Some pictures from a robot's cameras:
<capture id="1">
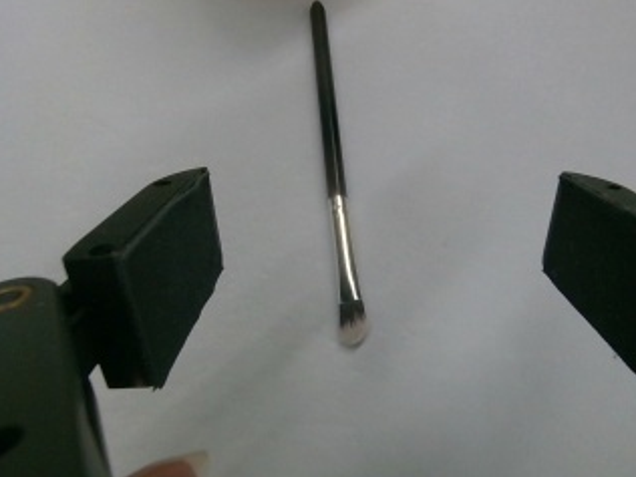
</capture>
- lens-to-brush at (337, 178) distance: 7 inches.
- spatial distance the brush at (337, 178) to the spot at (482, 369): 4 inches.
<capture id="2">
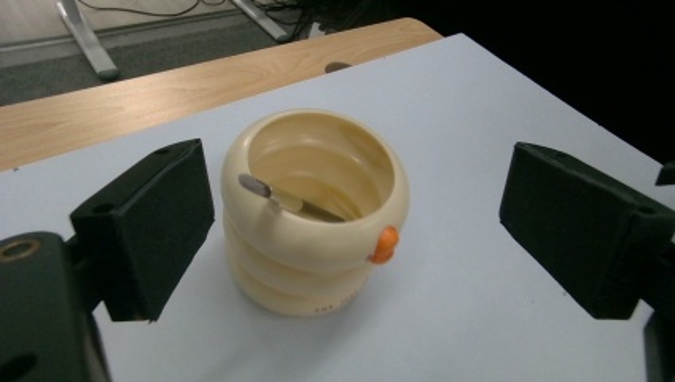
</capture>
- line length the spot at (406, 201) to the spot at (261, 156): 3 inches.
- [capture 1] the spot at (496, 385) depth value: 6 inches.
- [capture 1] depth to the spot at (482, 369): 6 inches.
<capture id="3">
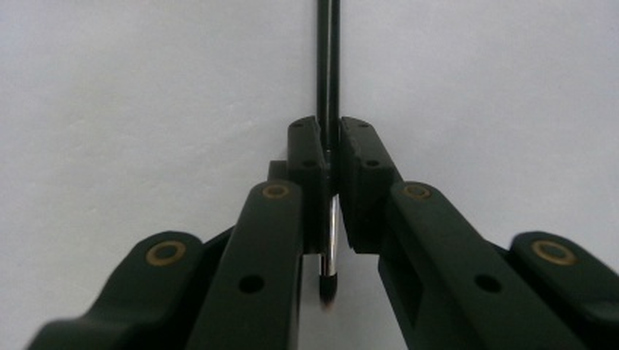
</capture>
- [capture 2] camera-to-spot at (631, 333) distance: 11 inches.
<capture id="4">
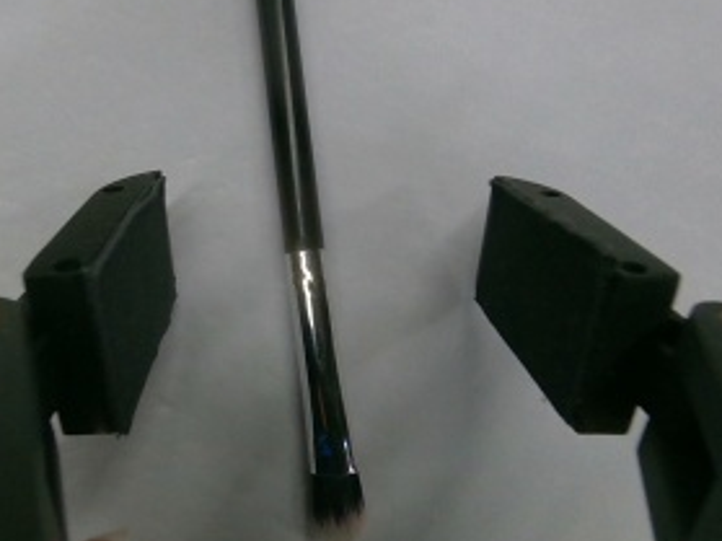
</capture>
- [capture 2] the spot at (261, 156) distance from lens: 8 inches.
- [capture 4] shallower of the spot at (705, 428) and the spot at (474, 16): The spot at (705, 428).
